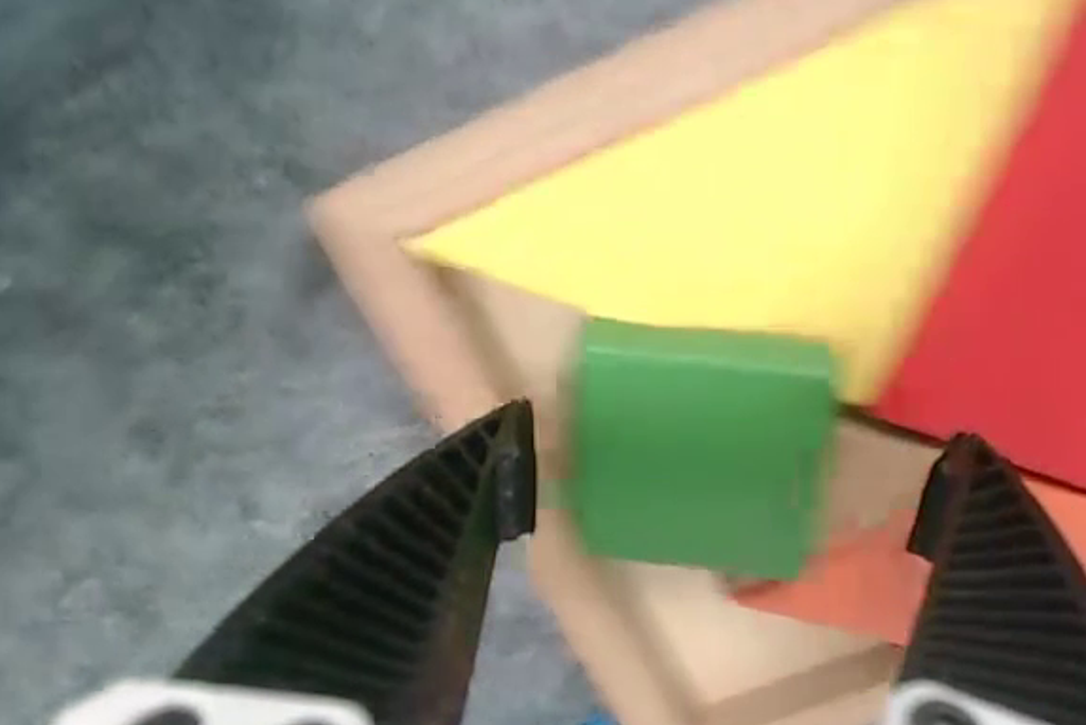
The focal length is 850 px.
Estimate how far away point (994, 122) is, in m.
0.114
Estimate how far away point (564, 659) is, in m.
0.153
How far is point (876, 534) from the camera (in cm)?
13.6
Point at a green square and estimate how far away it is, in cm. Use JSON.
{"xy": [700, 445], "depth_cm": 12.1}
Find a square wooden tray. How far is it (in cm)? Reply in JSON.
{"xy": [606, 89], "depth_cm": 11.2}
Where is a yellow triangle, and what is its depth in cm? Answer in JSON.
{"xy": [795, 224], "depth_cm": 11.8}
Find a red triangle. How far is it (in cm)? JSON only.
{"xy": [1060, 279], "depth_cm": 12.2}
